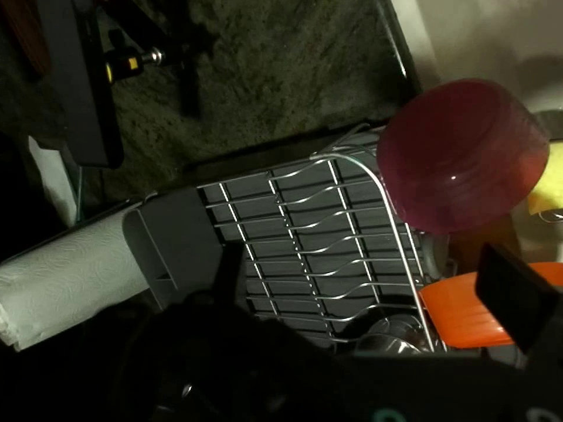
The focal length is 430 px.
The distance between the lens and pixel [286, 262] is 58.1 centimetres.
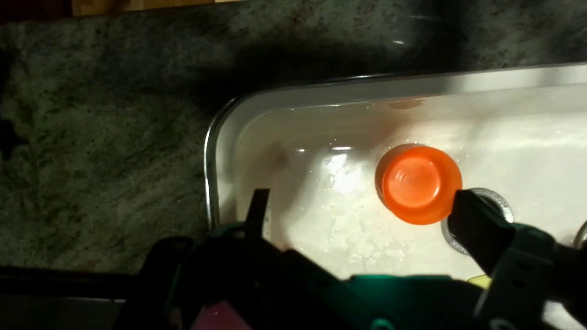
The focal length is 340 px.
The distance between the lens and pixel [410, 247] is 55.0 centimetres.
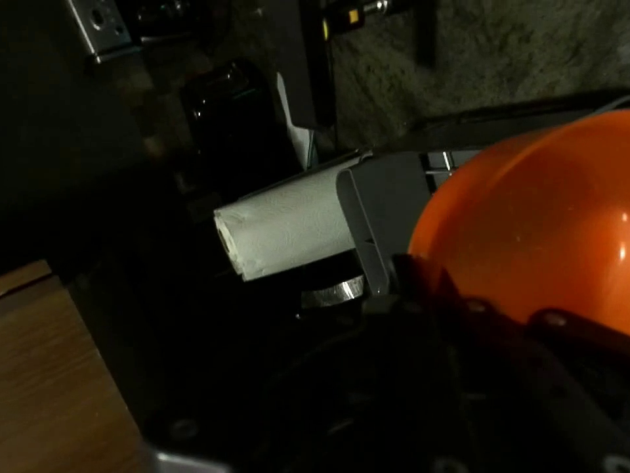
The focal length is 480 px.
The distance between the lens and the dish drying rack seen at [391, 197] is 59.7 centimetres.
